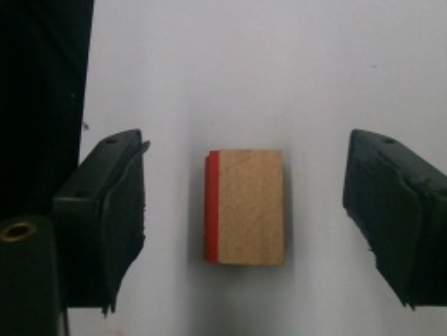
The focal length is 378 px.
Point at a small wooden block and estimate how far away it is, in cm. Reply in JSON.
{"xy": [244, 206], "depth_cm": 11.8}
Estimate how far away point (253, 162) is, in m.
0.121
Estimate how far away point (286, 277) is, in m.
0.127
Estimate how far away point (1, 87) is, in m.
0.184
